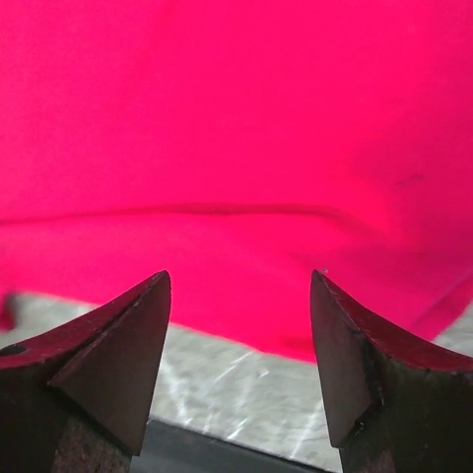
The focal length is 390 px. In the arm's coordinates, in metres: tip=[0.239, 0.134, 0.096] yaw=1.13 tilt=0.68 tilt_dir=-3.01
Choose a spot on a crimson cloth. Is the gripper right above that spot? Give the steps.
Crimson cloth: pixel (238, 147)
Going straight down, the gripper lands at: (308, 221)
Gap right in the image ≈ -0.045 m
Gap up in the image ≈ 0.042 m
Image right, in the arm's axes = (cos(yaw), sin(yaw)) = (cos(1.13), sin(1.13)) = (0.427, 0.904)
Image up, in the arm's axes = (-sin(yaw), cos(yaw)) = (-0.904, 0.427)
Move = gap right · image right + gap up · image up = -0.045 · (0.427, 0.904) + 0.042 · (-0.904, 0.427) = (-0.057, -0.023) m
Goal = tip + move = (0.239, 0.134) + (-0.057, -0.023) = (0.182, 0.111) m
Distance to move = √((-0.057)² + (-0.023)²) = 0.061 m
Lined up (within 0.02 m)? 0.061 ≥ 0.02, so no
